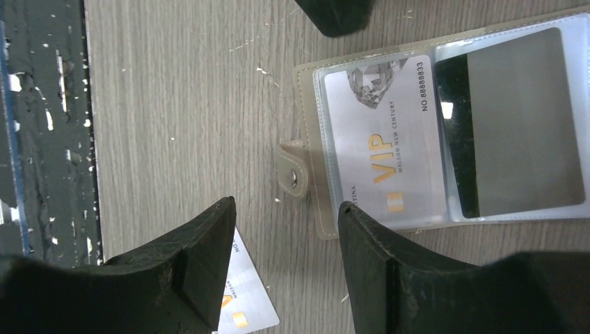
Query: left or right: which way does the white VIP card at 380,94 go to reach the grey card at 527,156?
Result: right
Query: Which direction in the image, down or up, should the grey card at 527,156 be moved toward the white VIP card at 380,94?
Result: up
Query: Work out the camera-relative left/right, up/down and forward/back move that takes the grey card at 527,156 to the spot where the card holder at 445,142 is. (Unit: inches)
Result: left by 1.4 inches, then up by 0.3 inches, then forward by 0.4 inches
